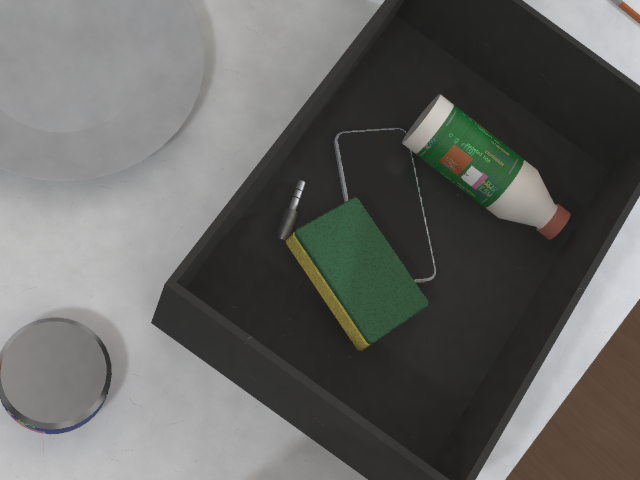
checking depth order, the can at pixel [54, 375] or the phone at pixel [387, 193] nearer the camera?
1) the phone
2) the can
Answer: 2
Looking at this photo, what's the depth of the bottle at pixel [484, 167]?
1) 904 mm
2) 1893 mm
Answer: 1
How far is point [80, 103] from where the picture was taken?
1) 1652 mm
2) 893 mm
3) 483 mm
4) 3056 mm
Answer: 2
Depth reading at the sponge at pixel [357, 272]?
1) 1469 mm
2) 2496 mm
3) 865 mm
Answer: 3
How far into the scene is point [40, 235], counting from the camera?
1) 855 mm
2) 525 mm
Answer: 1
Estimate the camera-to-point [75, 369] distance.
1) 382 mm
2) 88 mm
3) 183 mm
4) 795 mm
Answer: 4
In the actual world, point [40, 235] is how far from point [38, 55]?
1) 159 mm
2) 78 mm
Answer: 1
